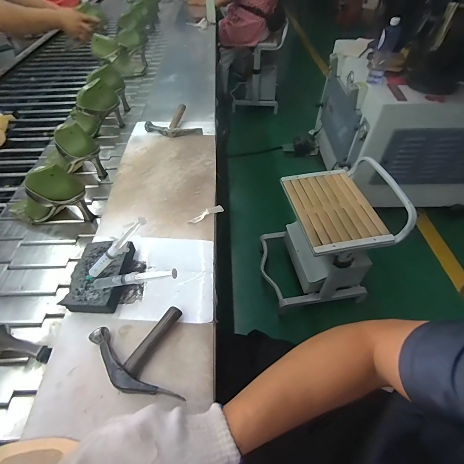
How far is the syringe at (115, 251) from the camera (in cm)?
43.3
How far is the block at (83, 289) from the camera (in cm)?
48.9
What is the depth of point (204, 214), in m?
0.602
